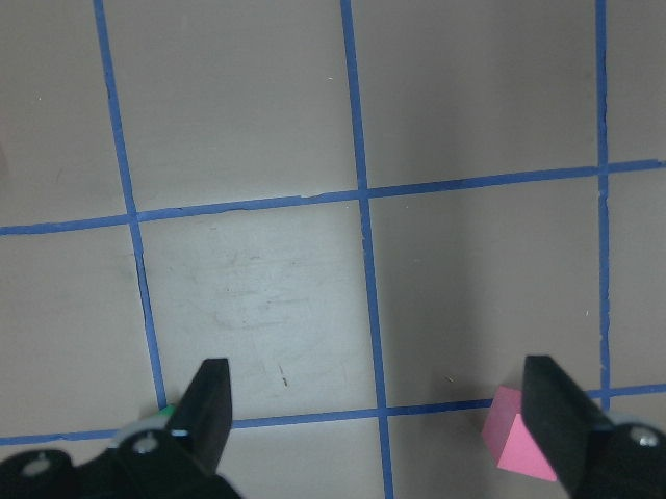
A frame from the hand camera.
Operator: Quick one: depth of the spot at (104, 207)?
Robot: 49.5 centimetres.
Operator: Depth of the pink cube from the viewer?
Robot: 45.7 centimetres.
